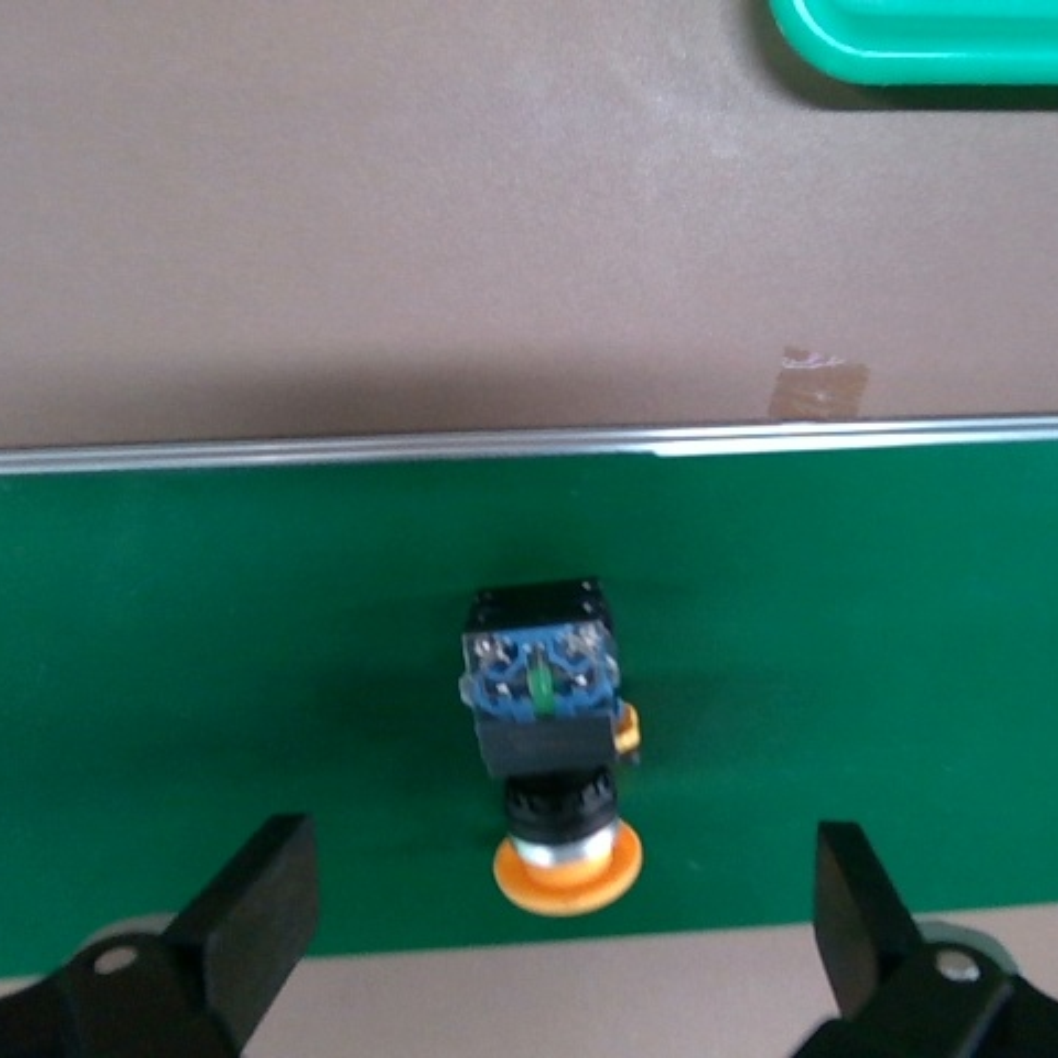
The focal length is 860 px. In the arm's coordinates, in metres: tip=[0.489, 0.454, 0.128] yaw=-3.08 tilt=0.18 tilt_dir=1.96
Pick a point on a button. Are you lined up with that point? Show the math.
Button: at (554, 750)
Where the gripper would land: (572, 759)
Offset right in the image ~ -0.004 m
Offset up in the image ~ 0.002 m
Image right, in the arm's axes = (cos(yaw), sin(yaw)) = (cos(-3.08), sin(-3.08)) = (-0.998, -0.062)
Image up, in the arm's axes = (-sin(yaw), cos(yaw)) = (0.062, -0.998)
Move = offset right * image right + offset up * image up = -0.004 * (-0.998, -0.062) + 0.002 * (0.062, -0.998) = (0.004, -0.002) m
Goal = tip + move = (0.489, 0.454) + (0.004, -0.002) = (0.493, 0.452) m
Distance to move = sqrt(0.004**2 + (-0.002)**2) = 0.004 m
Lined up (within 0.02 m)? 0.004 < 0.02, so yes
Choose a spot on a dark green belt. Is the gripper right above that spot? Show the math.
Dark green belt: at (1021, 660)
Where the gripper would land: (572, 759)
Offset right in the image ~ 0.122 m
Offset up in the image ~ 0.003 m
Image right, in the arm's axes = (cos(yaw), sin(yaw)) = (cos(-3.08), sin(-3.08)) = (-0.998, -0.062)
Image up, in the arm's axes = (-sin(yaw), cos(yaw)) = (0.062, -0.998)
Move = offset right * image right + offset up * image up = 0.122 * (-0.998, -0.062) + 0.003 * (0.062, -0.998) = (-0.122, -0.011) m
Goal = tip + move = (0.489, 0.454) + (-0.122, -0.011) = (0.367, 0.443) m
Distance to move = sqrt((-0.122)**2 + (-0.011)**2) = 0.122 m
Lined up (within 0.02 m)? 0.122 >= 0.02, so no
